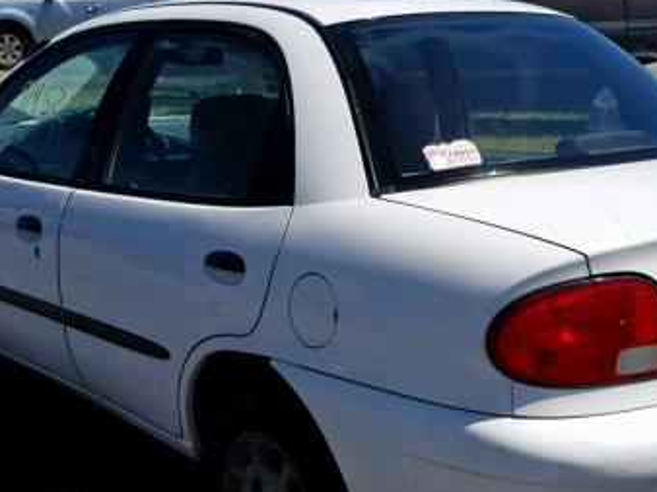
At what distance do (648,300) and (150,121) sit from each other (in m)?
1.88

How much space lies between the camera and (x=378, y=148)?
3252 millimetres

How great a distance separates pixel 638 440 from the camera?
268 cm

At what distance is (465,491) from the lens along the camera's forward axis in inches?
108

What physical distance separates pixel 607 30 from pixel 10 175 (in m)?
10.0

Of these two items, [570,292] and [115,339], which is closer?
[570,292]

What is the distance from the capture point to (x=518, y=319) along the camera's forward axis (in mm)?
2700

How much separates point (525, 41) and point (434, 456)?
165 cm

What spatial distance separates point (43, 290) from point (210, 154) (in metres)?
0.90

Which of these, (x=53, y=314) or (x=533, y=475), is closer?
(x=533, y=475)

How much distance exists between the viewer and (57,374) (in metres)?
4.33

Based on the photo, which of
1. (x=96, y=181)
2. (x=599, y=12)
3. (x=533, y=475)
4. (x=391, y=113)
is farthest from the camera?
(x=599, y=12)

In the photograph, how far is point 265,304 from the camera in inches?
127

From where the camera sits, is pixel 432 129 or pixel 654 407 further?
pixel 432 129

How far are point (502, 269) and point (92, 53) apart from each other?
220 cm

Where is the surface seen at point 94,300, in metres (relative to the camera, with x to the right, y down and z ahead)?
(-0.72, 0.17, 3.94)

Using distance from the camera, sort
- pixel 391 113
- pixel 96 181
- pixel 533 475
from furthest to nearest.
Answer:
1. pixel 96 181
2. pixel 391 113
3. pixel 533 475

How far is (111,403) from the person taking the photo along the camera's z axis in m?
4.04

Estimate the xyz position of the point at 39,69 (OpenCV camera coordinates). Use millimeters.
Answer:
(-1054, -646, 4710)

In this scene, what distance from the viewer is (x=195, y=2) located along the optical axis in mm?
4110

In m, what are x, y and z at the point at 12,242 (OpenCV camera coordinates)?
(-1.08, -0.01, 4.39)

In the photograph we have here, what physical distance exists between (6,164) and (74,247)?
793 mm

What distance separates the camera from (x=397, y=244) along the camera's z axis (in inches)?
115
